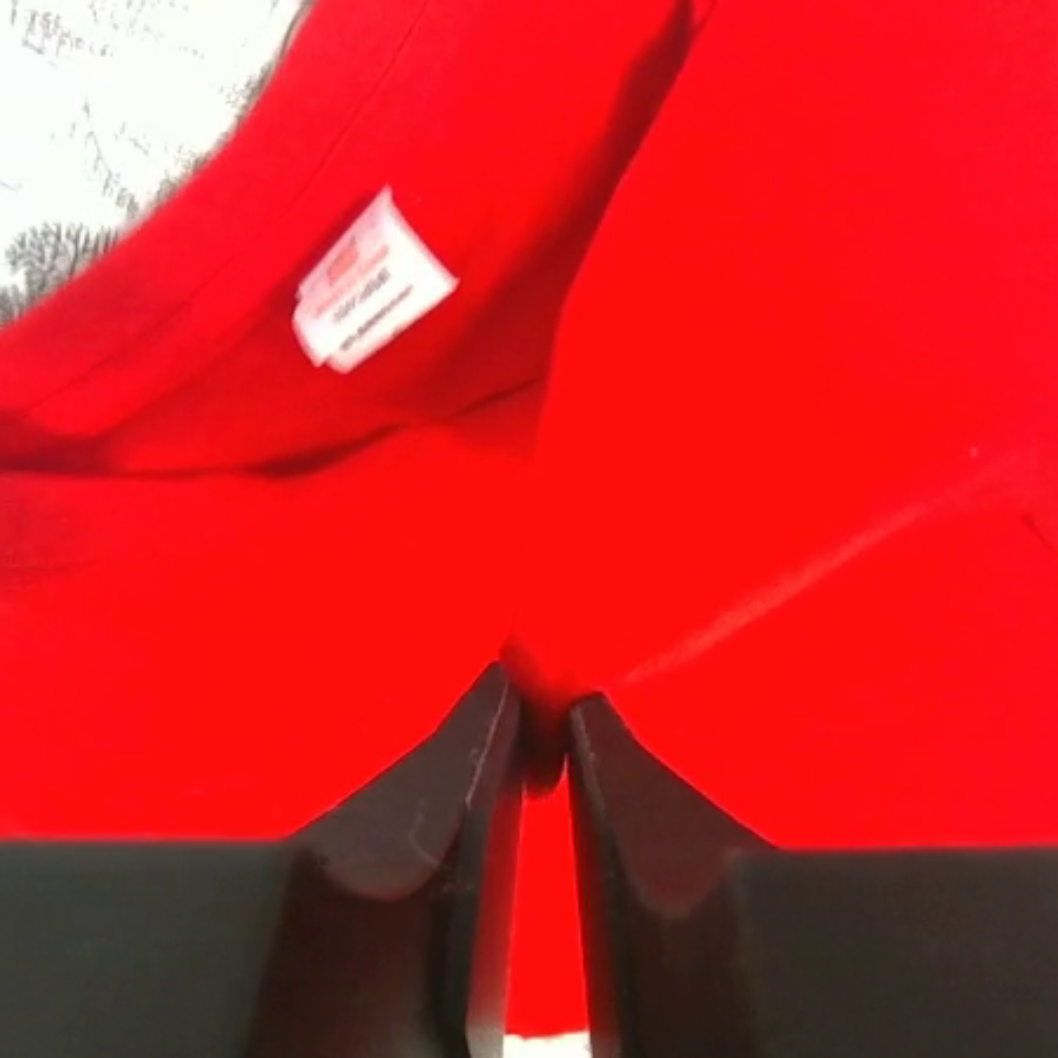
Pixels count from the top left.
To push the red shirt at <824, 353> out of the shot without it ever being centred, should the camera turn left or right?
left

For the red shirt at <824, 353> to come late in a sideways sweep across the picture, which side should the sweep start on, right or left?
left

